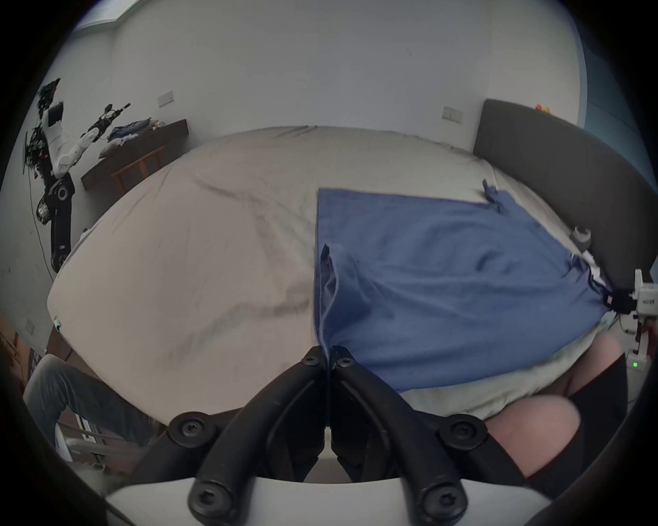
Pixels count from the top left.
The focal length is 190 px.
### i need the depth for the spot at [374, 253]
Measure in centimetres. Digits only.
24.7

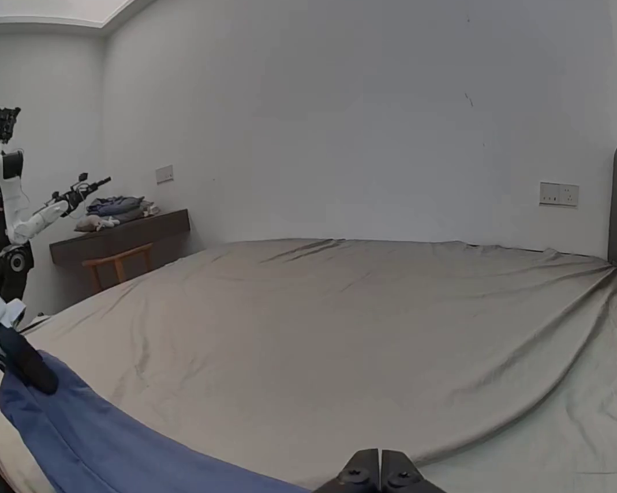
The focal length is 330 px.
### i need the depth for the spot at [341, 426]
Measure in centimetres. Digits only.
36.2

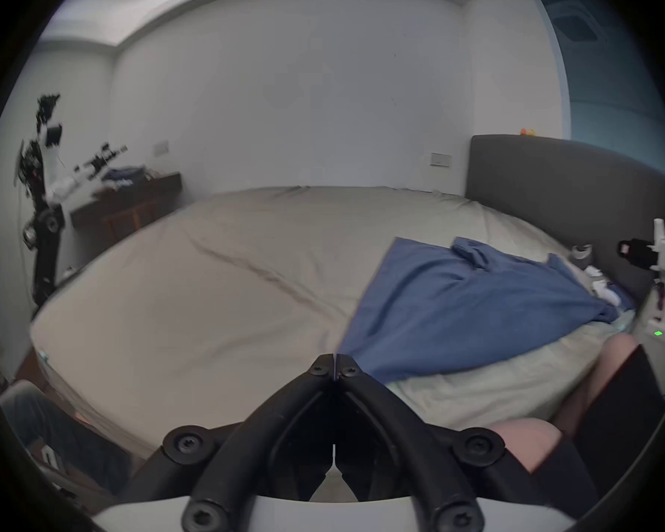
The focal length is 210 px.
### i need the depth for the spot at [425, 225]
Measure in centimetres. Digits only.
68.6

